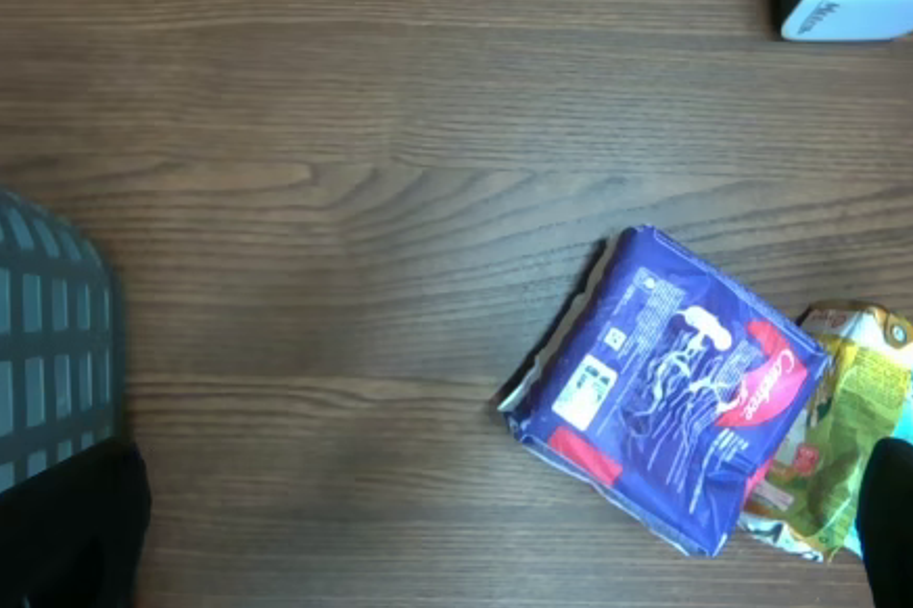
Moving straight along its axis, the tool tip reaches the level of the purple packet at [659, 398] after 7.8 inches.
The lateral move that lines the hand up with the purple packet at [659, 398] is 3.3 inches right.
